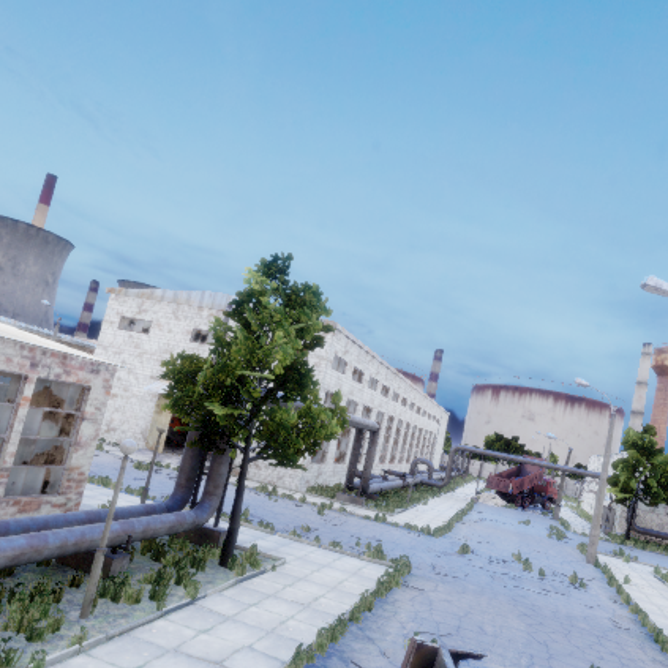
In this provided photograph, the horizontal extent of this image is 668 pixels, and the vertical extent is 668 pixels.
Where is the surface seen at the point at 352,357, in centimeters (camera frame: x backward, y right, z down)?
(-3858, 159, 200)

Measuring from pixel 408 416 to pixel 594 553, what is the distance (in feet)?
113

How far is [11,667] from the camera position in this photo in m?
7.73

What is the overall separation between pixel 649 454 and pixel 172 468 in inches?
1449

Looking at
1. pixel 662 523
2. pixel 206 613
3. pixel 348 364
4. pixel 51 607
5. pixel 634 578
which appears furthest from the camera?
pixel 662 523

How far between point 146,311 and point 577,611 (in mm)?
34494

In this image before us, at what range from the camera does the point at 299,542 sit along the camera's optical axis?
61.7ft

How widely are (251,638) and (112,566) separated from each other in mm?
4078

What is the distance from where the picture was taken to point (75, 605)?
10281 mm

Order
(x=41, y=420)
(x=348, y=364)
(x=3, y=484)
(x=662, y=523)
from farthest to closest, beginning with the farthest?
(x=662, y=523)
(x=348, y=364)
(x=41, y=420)
(x=3, y=484)

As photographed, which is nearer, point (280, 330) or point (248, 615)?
point (248, 615)

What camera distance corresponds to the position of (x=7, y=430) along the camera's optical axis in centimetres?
1320

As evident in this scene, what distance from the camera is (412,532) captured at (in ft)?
82.5

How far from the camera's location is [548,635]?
1305 centimetres

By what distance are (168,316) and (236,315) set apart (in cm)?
2539

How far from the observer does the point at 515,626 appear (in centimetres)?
1338

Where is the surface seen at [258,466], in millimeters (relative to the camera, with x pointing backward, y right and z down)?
(-33684, -4932, 9014)

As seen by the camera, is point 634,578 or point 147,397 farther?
point 147,397

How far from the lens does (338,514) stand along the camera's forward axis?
2669 centimetres

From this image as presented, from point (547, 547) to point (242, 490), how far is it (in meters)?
22.7

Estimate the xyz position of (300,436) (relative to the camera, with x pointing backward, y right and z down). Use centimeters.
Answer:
(-1533, -96, 320)

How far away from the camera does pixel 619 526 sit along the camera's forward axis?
4373cm

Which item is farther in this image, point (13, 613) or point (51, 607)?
point (51, 607)
